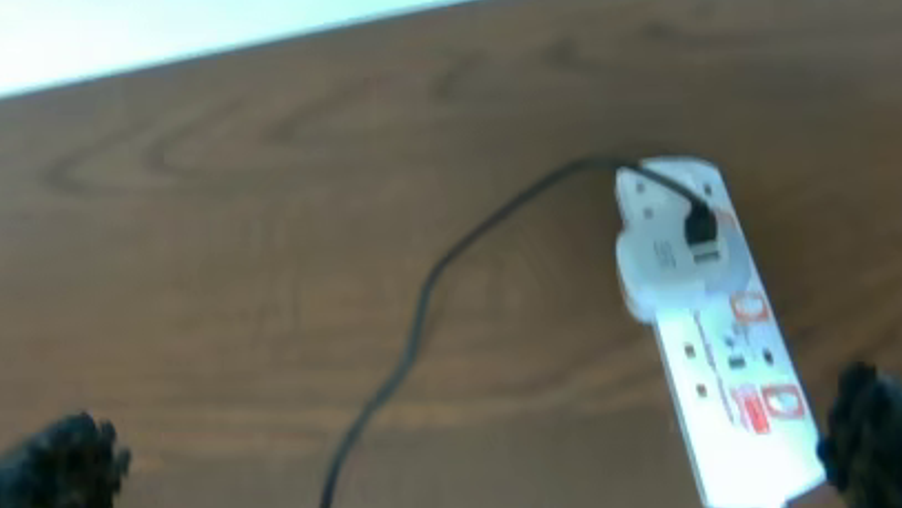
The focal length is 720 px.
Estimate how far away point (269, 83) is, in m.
0.60
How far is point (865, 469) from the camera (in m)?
0.09
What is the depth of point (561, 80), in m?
0.55
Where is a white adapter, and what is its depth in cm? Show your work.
Pixel: (692, 285)
Edges: (673, 394), (785, 352)
Size in the image = sqrt((785 - 673)^2 + (394 - 352)^2) = 120 px
Physical size: about 6.6 cm
Distance = focal length * physical size / size in the image = 720 * 6.6 / 120 = 39.6 cm
